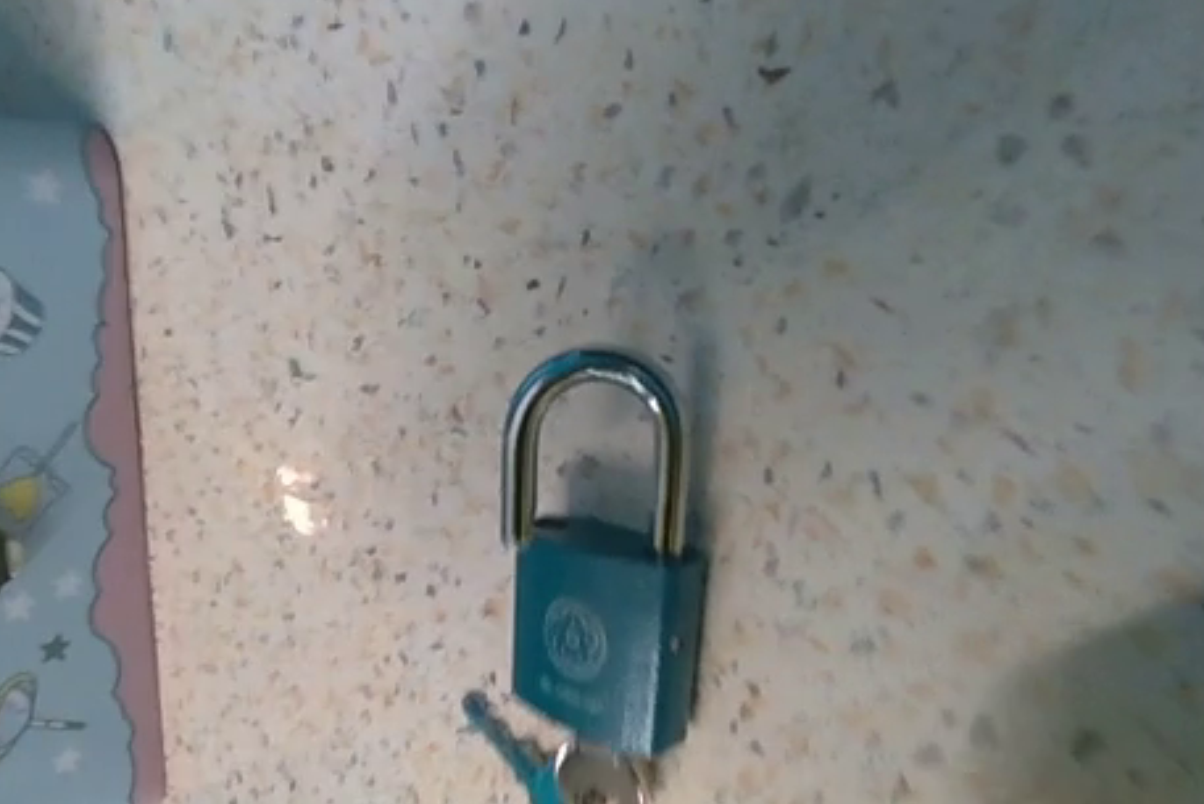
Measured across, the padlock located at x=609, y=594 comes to 22 mm.
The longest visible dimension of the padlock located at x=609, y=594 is 47 mm.
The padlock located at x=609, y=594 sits 120 mm from the camera.
